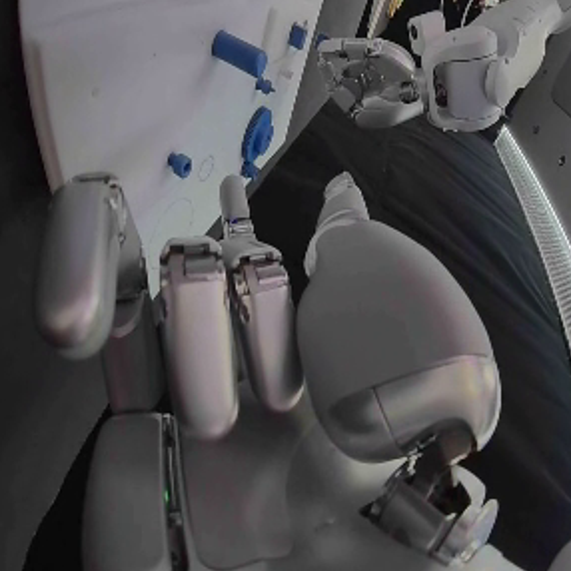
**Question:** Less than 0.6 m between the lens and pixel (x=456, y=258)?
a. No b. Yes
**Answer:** a.

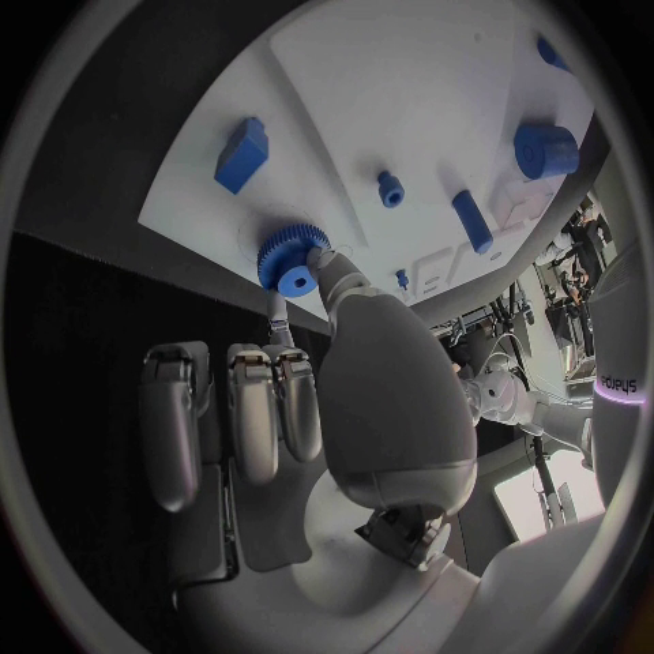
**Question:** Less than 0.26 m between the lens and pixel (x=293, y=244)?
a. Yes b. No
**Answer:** a.

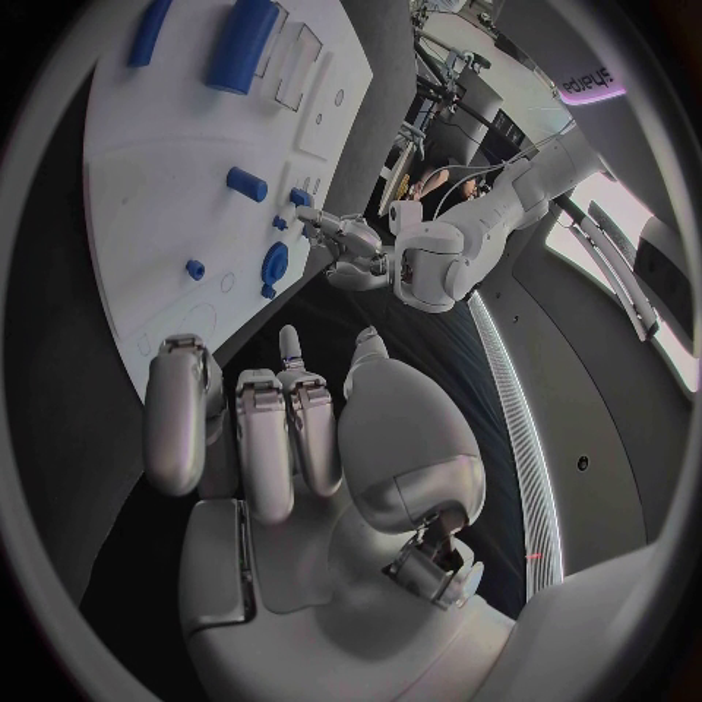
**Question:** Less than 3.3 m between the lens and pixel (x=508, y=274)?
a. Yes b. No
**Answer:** a.

